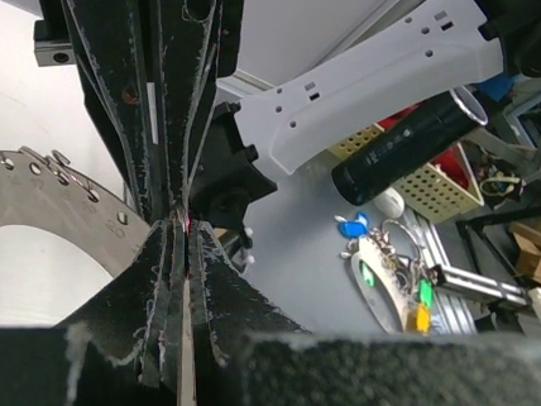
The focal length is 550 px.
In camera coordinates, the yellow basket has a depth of 85.3 cm.
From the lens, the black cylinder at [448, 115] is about 68.0 cm away.
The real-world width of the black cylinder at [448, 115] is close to 6.5 cm.
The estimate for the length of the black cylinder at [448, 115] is 21.0 cm.
